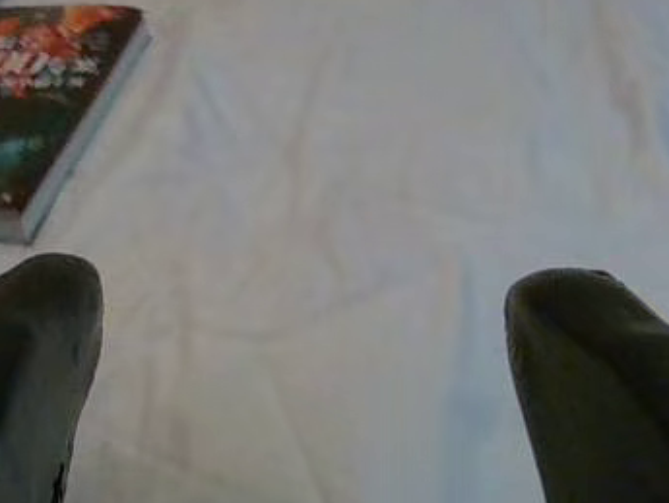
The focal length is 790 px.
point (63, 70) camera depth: 0.448 meters
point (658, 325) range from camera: 0.086 meters
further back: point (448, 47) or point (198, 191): point (448, 47)
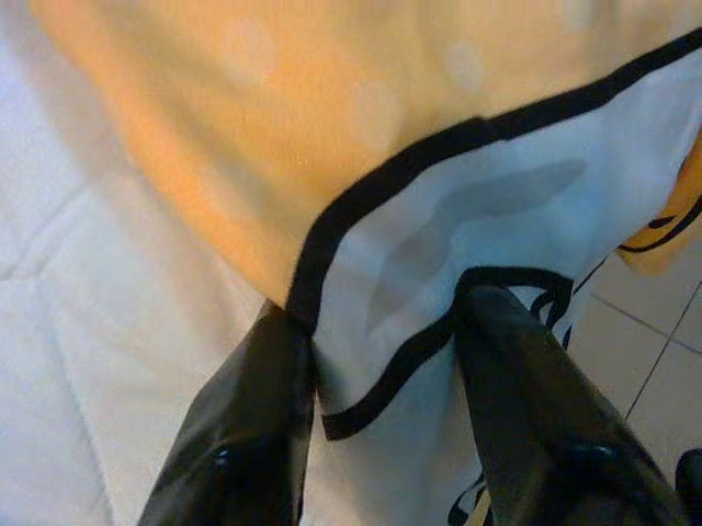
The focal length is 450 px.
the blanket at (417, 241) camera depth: 0.081 meters
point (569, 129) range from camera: 0.098 meters
